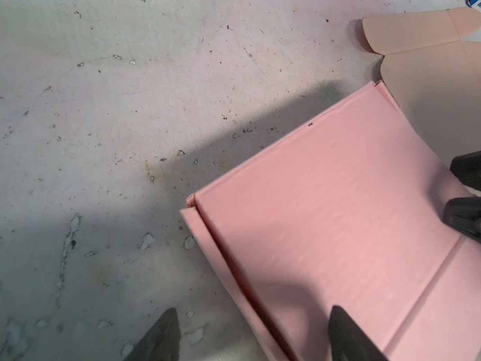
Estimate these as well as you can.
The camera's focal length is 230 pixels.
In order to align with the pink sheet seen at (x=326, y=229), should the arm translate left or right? right
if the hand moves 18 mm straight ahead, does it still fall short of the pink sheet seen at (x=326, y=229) yes
